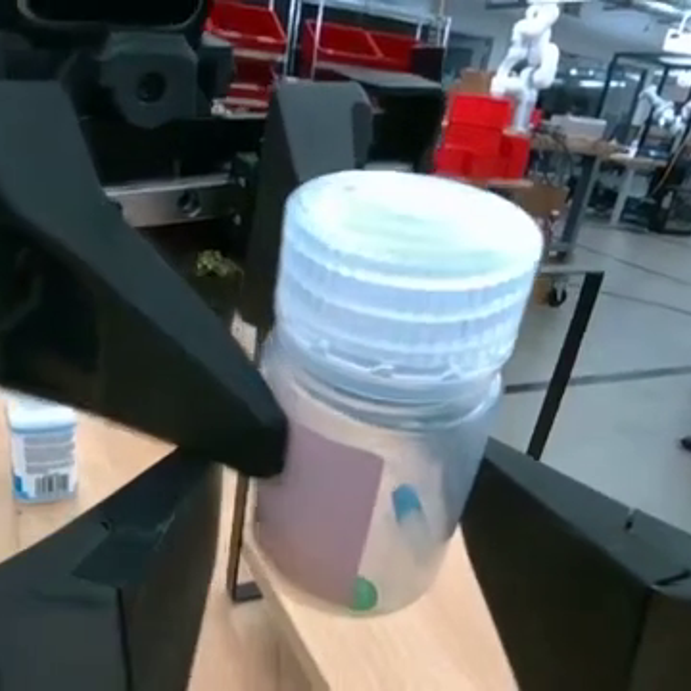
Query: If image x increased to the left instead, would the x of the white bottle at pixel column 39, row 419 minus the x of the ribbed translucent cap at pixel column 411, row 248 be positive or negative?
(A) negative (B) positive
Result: B
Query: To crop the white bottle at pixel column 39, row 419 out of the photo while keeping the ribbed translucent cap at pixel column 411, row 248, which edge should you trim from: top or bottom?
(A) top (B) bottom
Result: B
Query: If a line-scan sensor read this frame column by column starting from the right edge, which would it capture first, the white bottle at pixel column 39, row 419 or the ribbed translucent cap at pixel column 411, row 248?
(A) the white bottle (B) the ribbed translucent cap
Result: B
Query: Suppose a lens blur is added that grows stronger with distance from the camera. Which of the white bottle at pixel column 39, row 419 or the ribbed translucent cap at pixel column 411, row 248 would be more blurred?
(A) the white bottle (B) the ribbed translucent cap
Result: A
